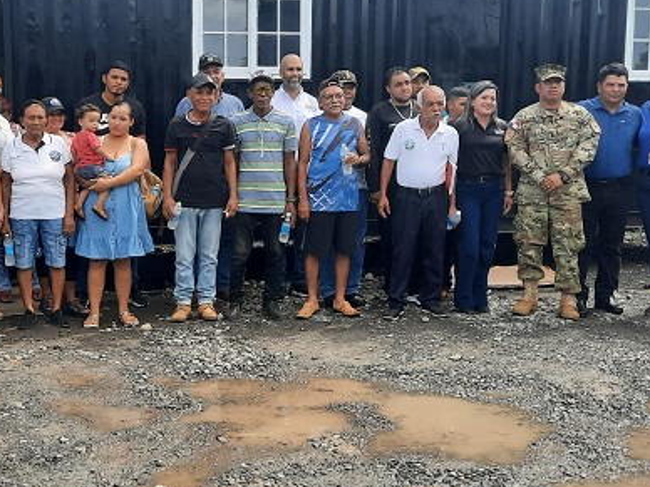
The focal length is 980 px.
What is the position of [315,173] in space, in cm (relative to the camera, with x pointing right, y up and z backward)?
(-7, 47, -662)

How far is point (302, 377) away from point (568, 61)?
202 inches

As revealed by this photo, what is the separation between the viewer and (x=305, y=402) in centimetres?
480

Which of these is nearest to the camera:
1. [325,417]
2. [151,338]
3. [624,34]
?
[325,417]

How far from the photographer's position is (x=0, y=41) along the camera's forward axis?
7.13 meters

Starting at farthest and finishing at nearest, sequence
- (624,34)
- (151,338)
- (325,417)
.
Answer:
(624,34) → (151,338) → (325,417)

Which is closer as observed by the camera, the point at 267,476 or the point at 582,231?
the point at 267,476

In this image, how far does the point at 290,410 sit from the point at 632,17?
6219mm

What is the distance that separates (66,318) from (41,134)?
1246 mm

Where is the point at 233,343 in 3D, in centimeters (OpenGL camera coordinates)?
(-56, -61, -589)

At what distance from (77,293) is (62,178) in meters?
0.94

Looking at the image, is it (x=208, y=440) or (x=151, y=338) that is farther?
(x=151, y=338)

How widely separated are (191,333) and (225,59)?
2.74m

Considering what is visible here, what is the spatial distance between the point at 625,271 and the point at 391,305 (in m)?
3.03

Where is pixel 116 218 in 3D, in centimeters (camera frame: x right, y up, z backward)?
(-135, 16, -622)

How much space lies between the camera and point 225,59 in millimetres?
7922

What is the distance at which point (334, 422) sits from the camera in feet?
14.8

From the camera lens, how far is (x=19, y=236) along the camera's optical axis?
6.10 m

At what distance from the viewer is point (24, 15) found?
23.3ft

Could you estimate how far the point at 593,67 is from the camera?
9.24m

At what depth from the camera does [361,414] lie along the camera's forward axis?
465 centimetres

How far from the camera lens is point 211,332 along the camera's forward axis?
6.18 metres

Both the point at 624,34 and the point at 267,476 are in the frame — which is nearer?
the point at 267,476
